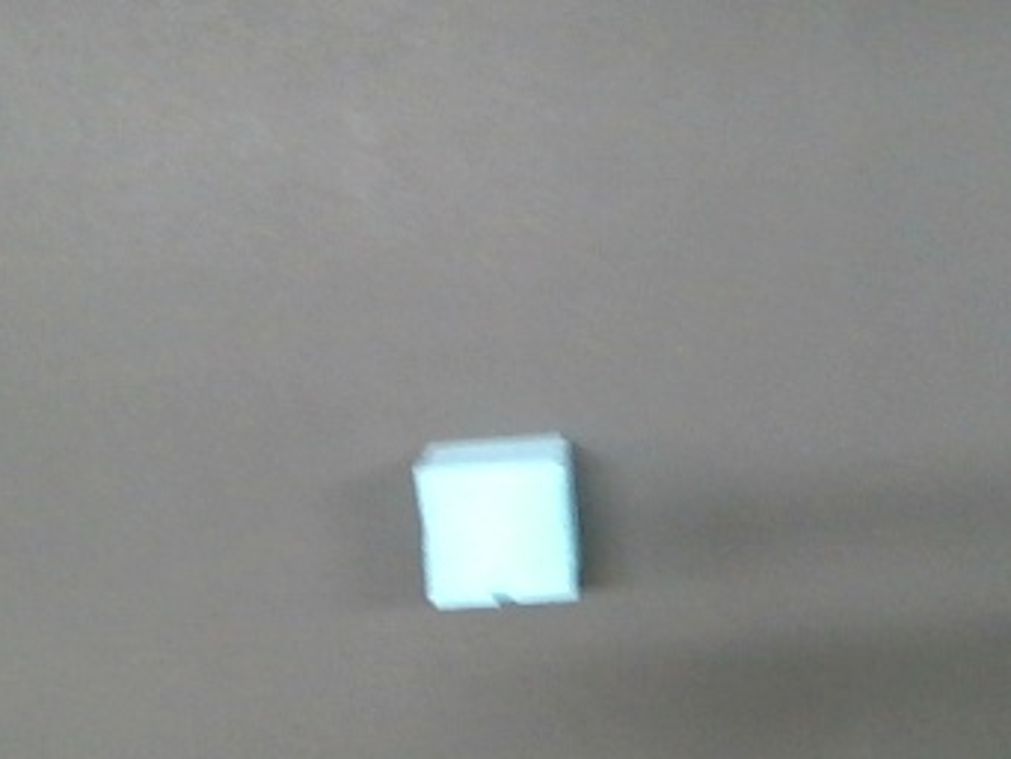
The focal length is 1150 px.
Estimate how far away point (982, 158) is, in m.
0.50
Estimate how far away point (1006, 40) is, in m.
0.48
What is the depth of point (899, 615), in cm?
54.7
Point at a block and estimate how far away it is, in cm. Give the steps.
Location: (496, 493)
Edges: (421, 527), (575, 517)
Apparent size = √((575 - 421)² + (527 - 517)²) = 154 px
Physical size ≈ 6.4 cm
Distance from the camera = focal length × physical size / apparent size = 1150 × 6.4 / 154 = 47.8 cm
